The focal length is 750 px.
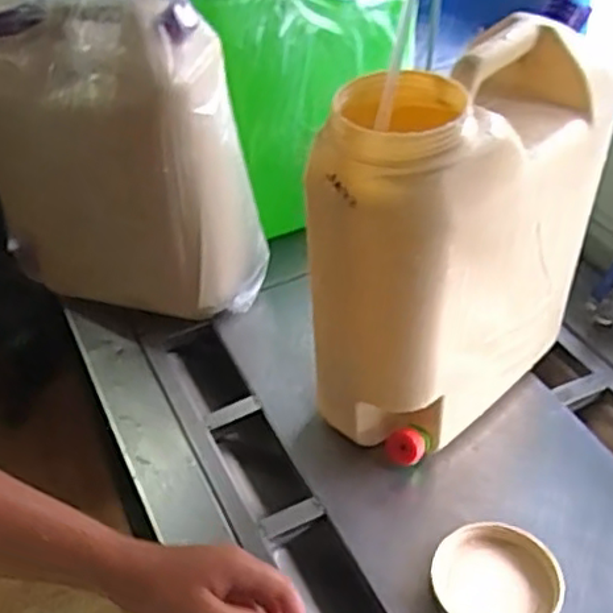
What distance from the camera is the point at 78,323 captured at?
1.17 metres

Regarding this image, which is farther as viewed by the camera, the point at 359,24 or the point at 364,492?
the point at 359,24

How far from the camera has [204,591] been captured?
497mm

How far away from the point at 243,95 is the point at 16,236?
0.40m

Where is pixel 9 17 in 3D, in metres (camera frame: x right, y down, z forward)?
(-0.360, -0.348, 0.921)

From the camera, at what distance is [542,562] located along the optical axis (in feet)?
2.56

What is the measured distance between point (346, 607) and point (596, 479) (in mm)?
331

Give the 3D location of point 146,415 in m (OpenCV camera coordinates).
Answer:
(-0.215, 0.147, 0.995)

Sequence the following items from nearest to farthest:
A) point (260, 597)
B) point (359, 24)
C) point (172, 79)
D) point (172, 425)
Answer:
point (260, 597) → point (172, 79) → point (172, 425) → point (359, 24)

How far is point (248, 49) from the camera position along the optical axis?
3.500 feet

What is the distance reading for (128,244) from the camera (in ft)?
3.37

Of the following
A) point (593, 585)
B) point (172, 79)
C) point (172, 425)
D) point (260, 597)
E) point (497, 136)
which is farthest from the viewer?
point (172, 425)

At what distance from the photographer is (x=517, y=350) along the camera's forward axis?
0.90m

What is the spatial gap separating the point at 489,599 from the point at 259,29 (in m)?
0.78

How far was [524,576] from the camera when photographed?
772mm

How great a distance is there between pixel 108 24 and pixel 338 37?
0.36m

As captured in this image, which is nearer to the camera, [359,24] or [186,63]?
[186,63]

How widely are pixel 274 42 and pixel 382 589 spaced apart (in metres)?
0.74

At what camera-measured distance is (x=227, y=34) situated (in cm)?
106.8

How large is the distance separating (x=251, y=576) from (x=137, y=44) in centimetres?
63.5

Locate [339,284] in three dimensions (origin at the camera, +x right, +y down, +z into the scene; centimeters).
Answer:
(3.2, -2.2, 77.1)

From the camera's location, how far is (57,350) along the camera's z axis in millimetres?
1977

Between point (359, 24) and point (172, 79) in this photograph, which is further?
point (359, 24)
